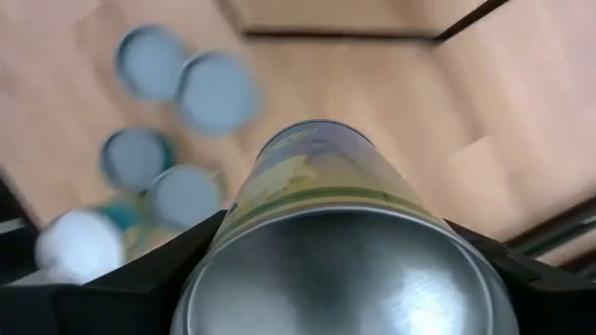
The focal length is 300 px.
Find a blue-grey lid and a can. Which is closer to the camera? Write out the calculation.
Blue-grey lid: at (218, 99), depth ≈ 24.3 cm
Can: at (333, 260), depth ≈ 6.6 cm
Depths: 6.6 < 24.3
Answer: can
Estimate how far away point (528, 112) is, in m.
0.313
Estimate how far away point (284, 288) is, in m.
0.068
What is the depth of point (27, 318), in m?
0.036
